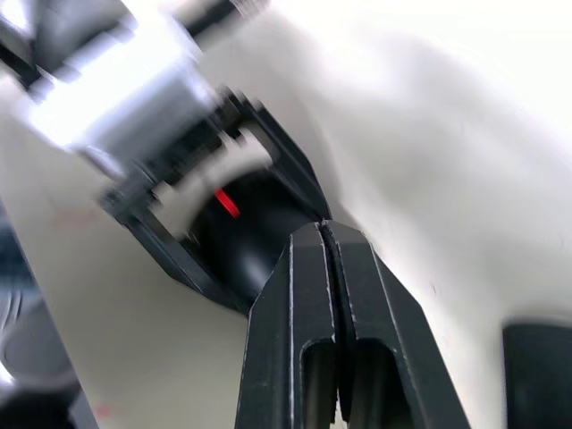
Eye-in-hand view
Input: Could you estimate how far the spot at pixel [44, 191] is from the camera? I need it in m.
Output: Roughly 0.234 m
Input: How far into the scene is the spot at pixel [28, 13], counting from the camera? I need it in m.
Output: Roughly 0.115 m
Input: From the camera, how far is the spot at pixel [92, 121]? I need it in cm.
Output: Roughly 9.9 cm
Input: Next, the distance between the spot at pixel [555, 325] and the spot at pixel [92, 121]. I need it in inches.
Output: Roughly 7.5 in
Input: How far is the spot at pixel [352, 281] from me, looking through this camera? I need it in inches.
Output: Roughly 2.6 in
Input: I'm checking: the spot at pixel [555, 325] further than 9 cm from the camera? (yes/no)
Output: Yes
